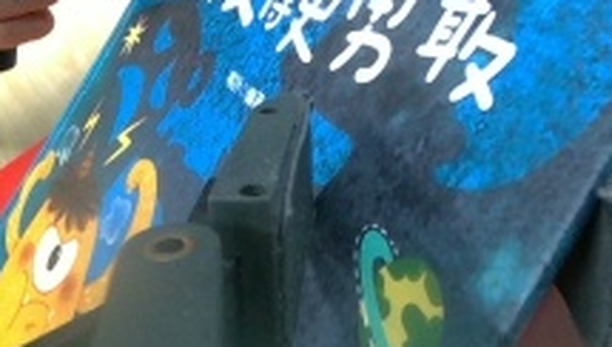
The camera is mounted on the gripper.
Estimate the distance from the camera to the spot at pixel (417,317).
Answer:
7.9 cm
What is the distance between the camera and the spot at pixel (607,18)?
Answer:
7.1 cm
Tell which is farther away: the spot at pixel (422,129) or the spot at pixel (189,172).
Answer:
the spot at pixel (189,172)
